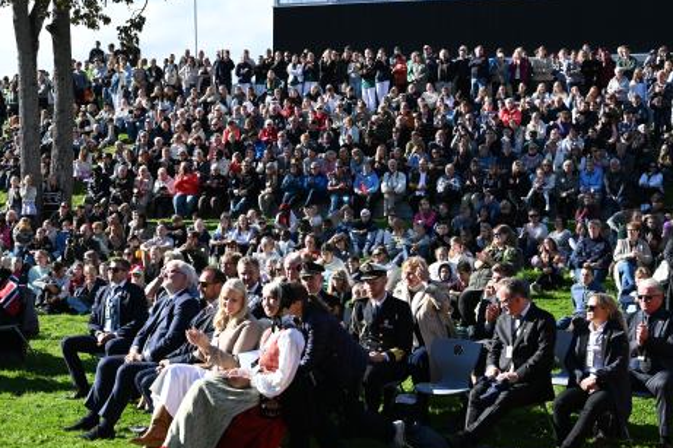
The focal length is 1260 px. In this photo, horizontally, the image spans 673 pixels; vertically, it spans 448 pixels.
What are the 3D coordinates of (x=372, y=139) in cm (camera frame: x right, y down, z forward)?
(72, -169, 2510)

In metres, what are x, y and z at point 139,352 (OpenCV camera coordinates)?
(-1.69, 1.10, 10.71)

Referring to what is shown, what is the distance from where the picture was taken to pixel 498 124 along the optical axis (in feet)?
79.8

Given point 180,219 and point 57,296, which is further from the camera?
point 180,219

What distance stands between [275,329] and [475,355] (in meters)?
1.94

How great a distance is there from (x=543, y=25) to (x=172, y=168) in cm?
1383

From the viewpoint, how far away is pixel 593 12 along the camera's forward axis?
34480mm

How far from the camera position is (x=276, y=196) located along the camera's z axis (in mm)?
23873

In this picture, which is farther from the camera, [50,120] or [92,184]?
[50,120]

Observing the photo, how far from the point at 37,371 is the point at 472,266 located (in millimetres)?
5680

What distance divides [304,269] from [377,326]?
93 centimetres

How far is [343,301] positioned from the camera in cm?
1237

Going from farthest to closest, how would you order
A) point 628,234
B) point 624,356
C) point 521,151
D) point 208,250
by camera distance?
point 521,151 > point 208,250 > point 628,234 > point 624,356

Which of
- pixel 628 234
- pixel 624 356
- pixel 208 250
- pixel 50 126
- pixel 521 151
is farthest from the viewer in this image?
pixel 50 126

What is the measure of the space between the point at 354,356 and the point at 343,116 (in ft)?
56.7

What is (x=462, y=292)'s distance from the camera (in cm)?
1494

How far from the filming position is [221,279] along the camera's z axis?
10.5m

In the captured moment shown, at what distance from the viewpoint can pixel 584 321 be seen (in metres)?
10.5

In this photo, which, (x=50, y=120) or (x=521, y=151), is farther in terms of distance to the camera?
(x=50, y=120)

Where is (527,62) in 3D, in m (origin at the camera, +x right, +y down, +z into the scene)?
(4.15, -3.52, 27.54)

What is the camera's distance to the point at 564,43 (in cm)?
3472

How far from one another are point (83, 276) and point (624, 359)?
10363mm

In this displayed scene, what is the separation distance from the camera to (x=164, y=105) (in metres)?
30.3
